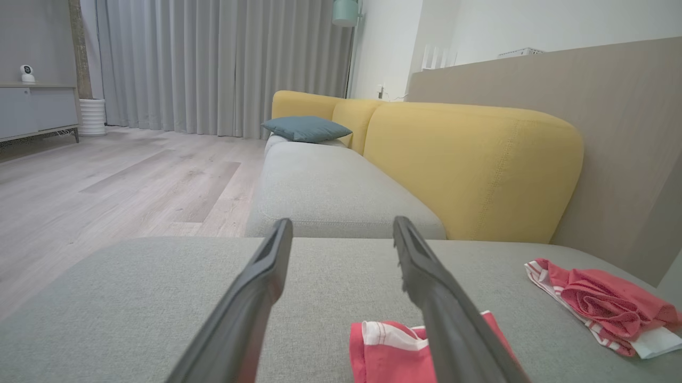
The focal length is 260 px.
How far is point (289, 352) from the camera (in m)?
0.259
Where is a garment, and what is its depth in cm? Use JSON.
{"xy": [389, 349], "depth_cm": 21.3}
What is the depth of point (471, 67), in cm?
121.9
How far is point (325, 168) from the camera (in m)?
1.009
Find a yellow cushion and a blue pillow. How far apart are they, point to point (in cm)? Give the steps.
Yellow cushion: pixel (484, 160), depth ≈ 69.5 cm
Blue pillow: pixel (313, 129), depth ≈ 171.8 cm
Gap across the image ≈ 67.6 cm
Depth gap = 171.8 - 69.5 = 102.3 cm
Straight-line distance = √(gap across the image² + depth gap²) = √(67.6² + 102.3²) = 122.6 cm
